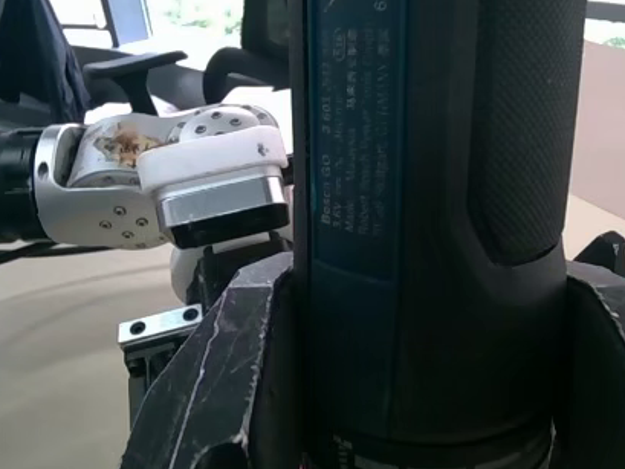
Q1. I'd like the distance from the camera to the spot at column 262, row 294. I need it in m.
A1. It's about 0.077 metres away.

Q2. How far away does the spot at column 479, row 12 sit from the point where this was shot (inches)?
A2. 2.3 inches, roughly.

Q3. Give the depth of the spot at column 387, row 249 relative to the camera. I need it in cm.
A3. Maybe 6.8 centimetres.

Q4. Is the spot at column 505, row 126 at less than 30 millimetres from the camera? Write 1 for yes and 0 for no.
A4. 0

